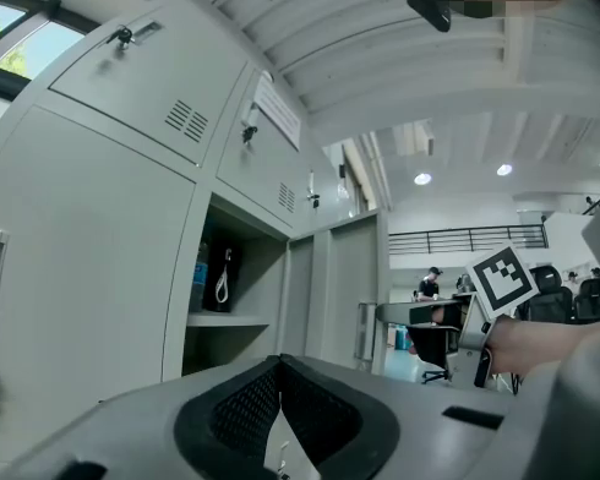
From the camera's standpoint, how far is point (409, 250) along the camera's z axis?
5.523m

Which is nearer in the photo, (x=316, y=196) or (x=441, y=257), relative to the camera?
(x=316, y=196)

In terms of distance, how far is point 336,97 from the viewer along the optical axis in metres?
1.497

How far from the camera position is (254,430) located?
5.8 centimetres

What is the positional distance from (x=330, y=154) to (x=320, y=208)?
1.992 meters

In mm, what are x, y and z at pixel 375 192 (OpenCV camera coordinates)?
(2286, -1448, 5556)

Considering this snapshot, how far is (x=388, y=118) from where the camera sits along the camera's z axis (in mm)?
1356

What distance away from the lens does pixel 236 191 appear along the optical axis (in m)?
0.337

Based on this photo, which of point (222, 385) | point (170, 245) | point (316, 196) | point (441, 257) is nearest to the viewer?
point (222, 385)

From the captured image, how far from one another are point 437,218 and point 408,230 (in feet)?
3.296

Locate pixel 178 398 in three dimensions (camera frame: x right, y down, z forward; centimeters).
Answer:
(-4.6, 6.1, 4.6)

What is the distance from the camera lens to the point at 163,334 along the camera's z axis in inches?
7.17

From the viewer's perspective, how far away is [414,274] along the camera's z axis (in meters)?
5.028

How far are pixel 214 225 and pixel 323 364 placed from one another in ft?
1.445

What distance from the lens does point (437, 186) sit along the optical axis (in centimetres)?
517.8

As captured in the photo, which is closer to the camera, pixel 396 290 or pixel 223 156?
pixel 223 156

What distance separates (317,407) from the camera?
0.207 ft

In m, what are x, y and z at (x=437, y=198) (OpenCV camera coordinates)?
(4.328, -1.369, 5.303)

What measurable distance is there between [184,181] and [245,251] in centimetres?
34.2

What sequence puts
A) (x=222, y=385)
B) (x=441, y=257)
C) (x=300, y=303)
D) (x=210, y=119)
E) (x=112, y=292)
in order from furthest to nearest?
(x=441, y=257)
(x=300, y=303)
(x=210, y=119)
(x=112, y=292)
(x=222, y=385)

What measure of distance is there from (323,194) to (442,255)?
6018 mm

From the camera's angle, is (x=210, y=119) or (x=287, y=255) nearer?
(x=210, y=119)

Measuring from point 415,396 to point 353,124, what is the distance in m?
1.820
